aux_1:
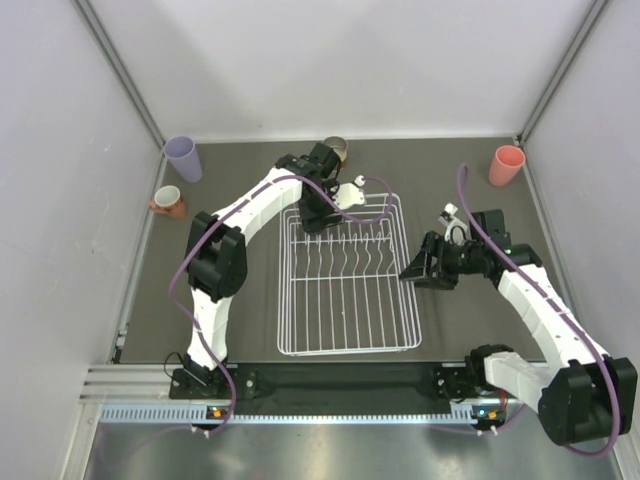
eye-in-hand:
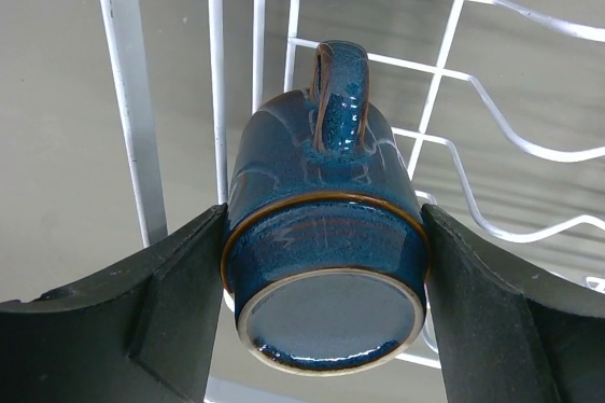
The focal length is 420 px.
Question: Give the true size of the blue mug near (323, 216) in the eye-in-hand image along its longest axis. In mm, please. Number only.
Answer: 92

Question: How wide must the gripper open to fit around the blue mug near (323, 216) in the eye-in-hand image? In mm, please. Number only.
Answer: 56

